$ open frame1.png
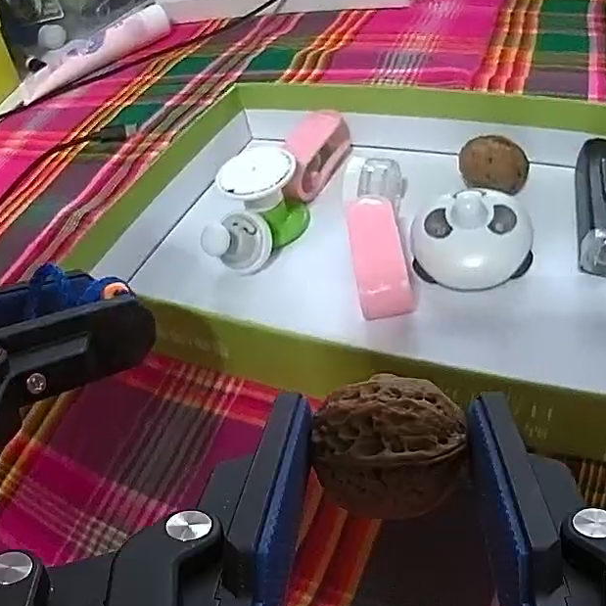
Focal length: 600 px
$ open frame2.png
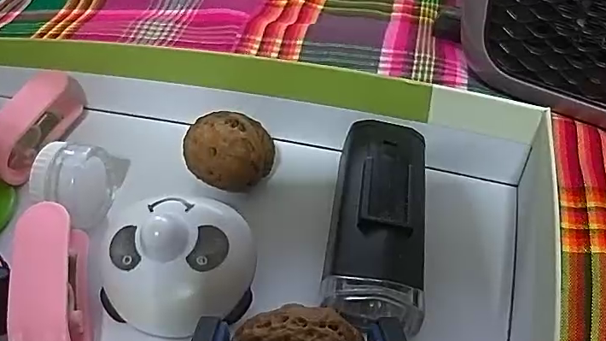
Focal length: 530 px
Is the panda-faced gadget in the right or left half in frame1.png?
right
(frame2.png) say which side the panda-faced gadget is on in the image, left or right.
left
